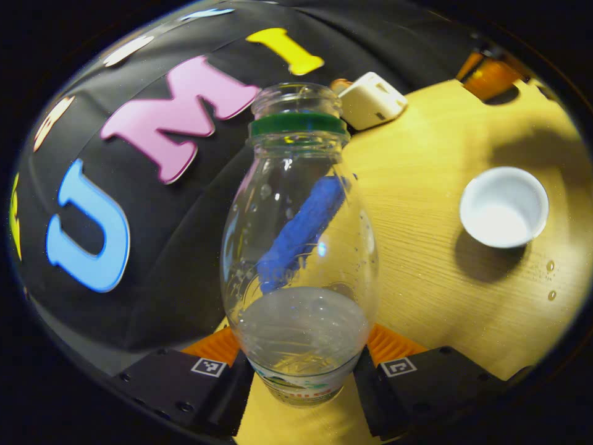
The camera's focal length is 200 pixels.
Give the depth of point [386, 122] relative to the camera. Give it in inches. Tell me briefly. The depth is 19 in.
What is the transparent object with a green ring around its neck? A bottle
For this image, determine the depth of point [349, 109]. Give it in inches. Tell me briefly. Roughly 19 in from the viewpoint.
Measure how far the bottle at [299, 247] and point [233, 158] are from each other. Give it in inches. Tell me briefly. About 18 in.
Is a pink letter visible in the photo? Yes, it is.
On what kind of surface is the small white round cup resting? A yellowish wooden surface
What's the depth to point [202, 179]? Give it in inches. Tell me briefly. It's 16 in away.
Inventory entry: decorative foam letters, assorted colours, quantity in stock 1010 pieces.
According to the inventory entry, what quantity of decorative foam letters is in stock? The quantity in stock is 1010 pieces.
